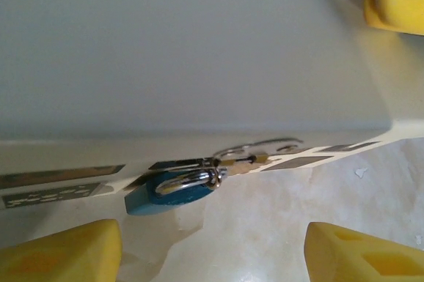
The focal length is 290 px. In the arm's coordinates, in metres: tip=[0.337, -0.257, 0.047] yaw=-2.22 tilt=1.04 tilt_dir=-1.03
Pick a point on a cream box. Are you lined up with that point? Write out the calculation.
Cream box: pixel (186, 47)
Spot straight below the gripper: (171, 244)
Gap right in the image: about -0.037 m (as if seen from straight overhead; perspective puts the point's pixel right of the landing spot)
Gap up in the image: about 0.022 m
Image right, in the arm's axes = (cos(yaw), sin(yaw)) = (cos(-2.22), sin(-2.22)) = (-0.605, -0.797)
Image up, in the arm's axes = (-sin(yaw), cos(yaw)) = (0.797, -0.605)
Move = gap right * image right + gap up * image up = -0.037 * (-0.605, -0.797) + 0.022 * (0.797, -0.605) = (0.040, 0.016) m
New position = tip + move = (0.337, -0.257) + (0.040, 0.016) = (0.377, -0.241) m
Distance to move = sqrt(0.040^2 + 0.016^2) = 0.043 m
Lined up (within 0.02 m)? 0.043 >= 0.02, so no
